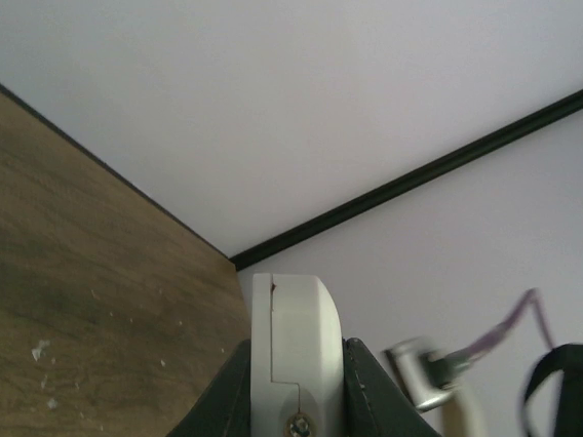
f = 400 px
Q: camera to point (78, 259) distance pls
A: 442 mm.
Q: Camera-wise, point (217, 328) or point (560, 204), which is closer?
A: Point (217, 328).
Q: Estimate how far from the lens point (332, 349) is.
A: 79 mm.
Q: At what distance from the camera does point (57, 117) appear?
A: 543 mm.
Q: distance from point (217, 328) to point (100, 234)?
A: 268 mm.
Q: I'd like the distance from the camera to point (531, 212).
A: 793 mm.
